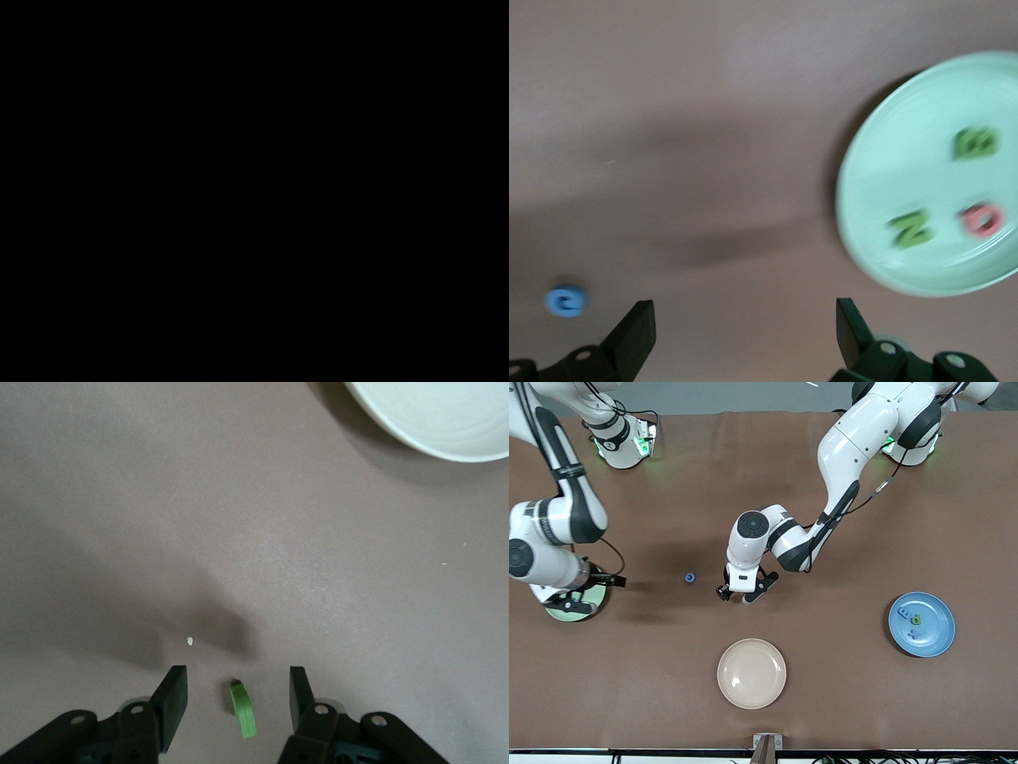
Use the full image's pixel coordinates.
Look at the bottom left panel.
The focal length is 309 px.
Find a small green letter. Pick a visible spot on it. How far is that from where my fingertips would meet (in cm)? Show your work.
Where the fingertips would meet: pixel (237, 693), depth ≈ 16.4 cm
Small green letter: pixel (242, 708), depth ≈ 16.9 cm
Ahead = object depth - fingertip depth = 16.9 - 16.4 = 0.5 cm
Right of the fingertips ≈ 0.3 cm
Down from the fingertips ≈ 1.0 cm
Distance = √(ahead² + right² + down²) = √(0.5² + 0.3² + 1.0²) = 1.2 cm
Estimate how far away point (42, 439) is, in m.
0.137
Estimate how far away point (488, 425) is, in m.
0.183
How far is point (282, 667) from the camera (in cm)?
19.4
